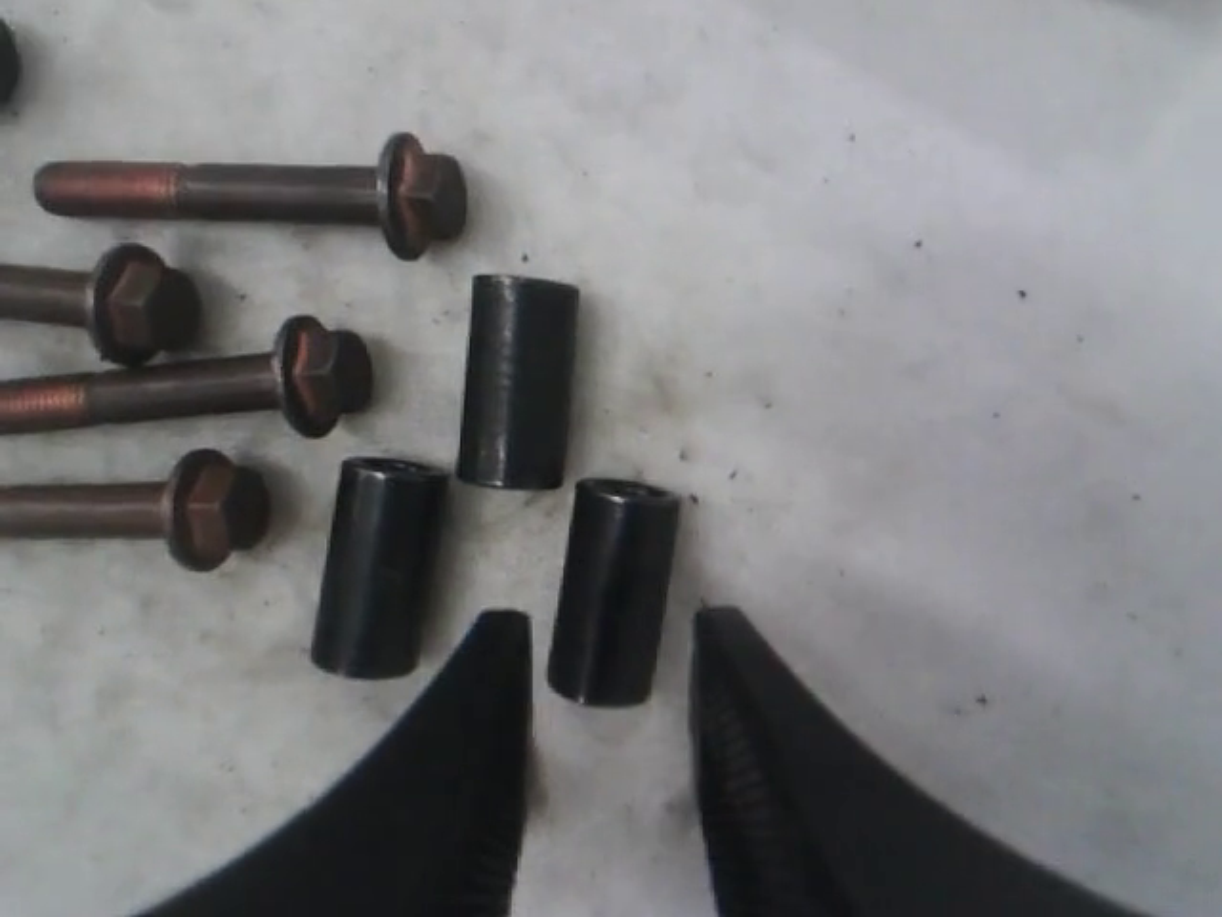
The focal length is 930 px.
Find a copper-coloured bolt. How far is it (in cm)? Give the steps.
Position in the image: (210, 511)
Endpoints: (55, 538), (267, 498)
Span in the image = sqrt((267 - 55)^2 + (538 - 498)^2) = 216 px
True span ≈ 3.8 cm
Depth = focal length * true span / span in the image = 930 * 3.8 / 216 = 16.4 cm
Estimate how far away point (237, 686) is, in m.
0.171
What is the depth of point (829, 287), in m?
0.161
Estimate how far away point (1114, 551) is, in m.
0.159
